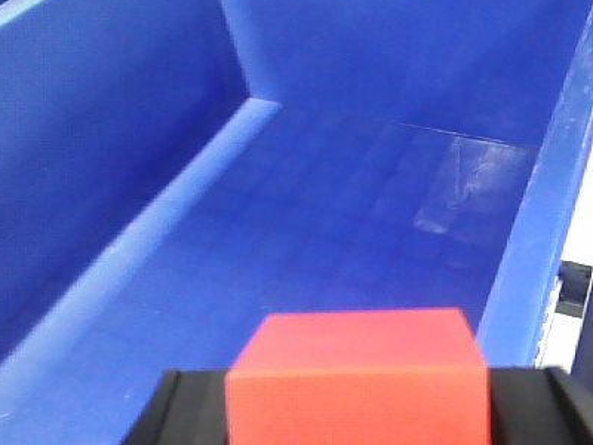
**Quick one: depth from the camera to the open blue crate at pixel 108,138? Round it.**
Roughly 21 inches.

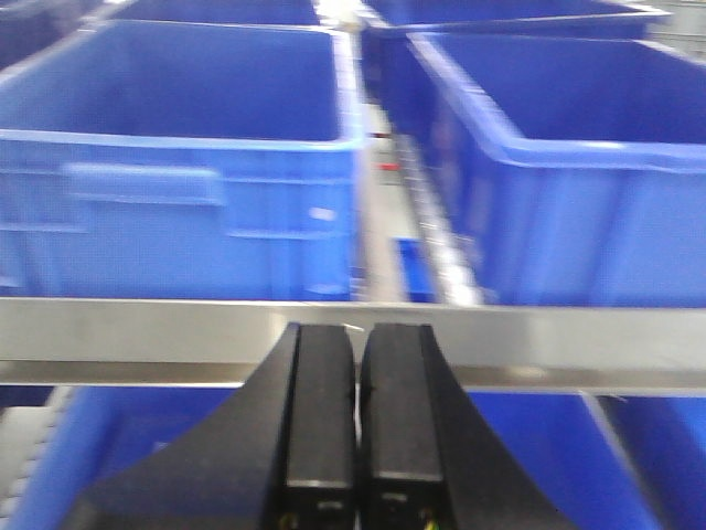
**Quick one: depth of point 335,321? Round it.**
Roughly 19 inches.

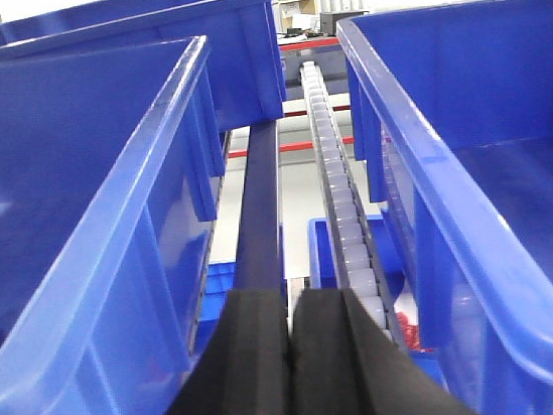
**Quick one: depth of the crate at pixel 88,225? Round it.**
Roughly 9 inches.

